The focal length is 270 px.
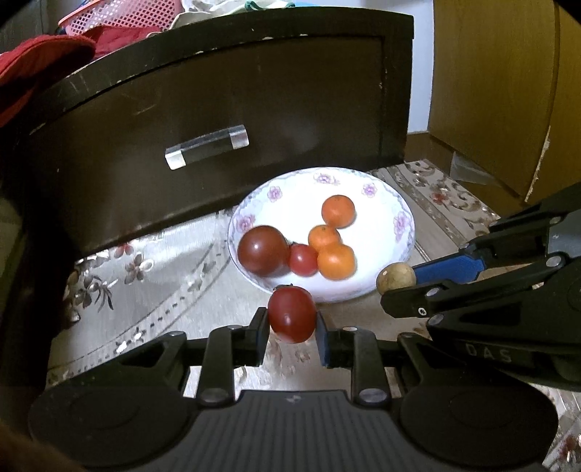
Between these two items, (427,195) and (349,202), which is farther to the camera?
(427,195)

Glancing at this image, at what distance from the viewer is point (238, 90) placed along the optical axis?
23.9 centimetres

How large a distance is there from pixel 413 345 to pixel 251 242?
15.4cm

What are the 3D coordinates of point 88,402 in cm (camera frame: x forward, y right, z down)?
(4.4, -4.9, 3.7)

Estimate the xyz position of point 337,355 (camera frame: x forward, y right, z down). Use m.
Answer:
(0.105, 0.019, 0.043)

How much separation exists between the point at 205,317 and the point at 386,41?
1.190 ft

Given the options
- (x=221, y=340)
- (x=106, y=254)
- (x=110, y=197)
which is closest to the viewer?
(x=221, y=340)

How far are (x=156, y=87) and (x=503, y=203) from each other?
851mm

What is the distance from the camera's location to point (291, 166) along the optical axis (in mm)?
325

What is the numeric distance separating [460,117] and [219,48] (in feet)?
2.488

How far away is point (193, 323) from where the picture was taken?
0.751ft

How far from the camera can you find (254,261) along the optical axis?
0.703 ft

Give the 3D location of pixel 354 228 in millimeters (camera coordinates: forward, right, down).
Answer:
(278, 66, -24)

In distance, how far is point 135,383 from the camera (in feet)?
0.182

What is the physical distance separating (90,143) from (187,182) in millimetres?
128

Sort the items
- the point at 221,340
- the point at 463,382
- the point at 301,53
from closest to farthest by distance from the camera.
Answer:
the point at 463,382 < the point at 221,340 < the point at 301,53

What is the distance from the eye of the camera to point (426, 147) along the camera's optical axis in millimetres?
842

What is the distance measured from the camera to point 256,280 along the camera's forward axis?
0.216 meters

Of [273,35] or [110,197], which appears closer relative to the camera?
[273,35]

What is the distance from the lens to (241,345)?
0.104m

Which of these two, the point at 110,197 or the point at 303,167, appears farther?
the point at 303,167

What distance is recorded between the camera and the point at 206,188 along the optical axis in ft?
1.007
